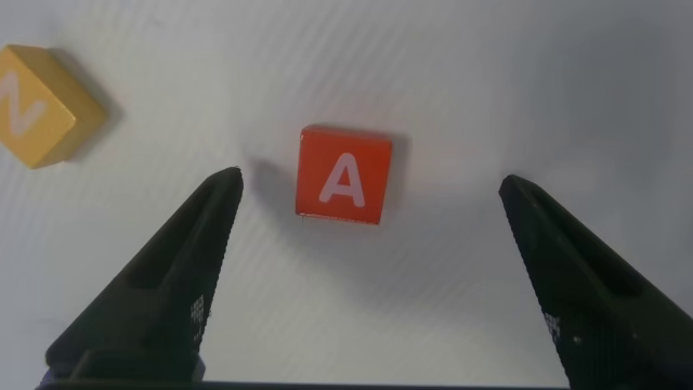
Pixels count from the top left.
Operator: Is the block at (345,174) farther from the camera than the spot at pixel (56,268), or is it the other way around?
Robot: spot at pixel (56,268)
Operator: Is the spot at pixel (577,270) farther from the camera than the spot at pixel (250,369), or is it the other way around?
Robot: spot at pixel (250,369)
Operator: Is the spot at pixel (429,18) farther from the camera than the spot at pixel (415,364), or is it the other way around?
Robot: spot at pixel (415,364)
